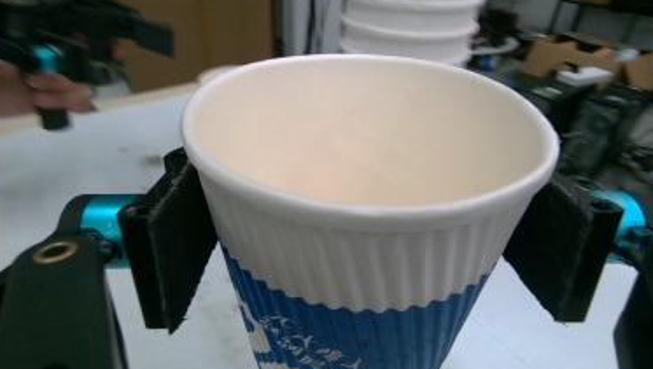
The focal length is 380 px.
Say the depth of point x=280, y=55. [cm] 218.3cm
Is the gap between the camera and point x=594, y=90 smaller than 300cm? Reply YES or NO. YES
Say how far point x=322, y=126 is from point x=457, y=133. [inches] 1.4in
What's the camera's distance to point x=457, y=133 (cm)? 9.7cm
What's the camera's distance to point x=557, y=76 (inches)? 63.1in
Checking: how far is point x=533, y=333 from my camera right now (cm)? 27.2cm
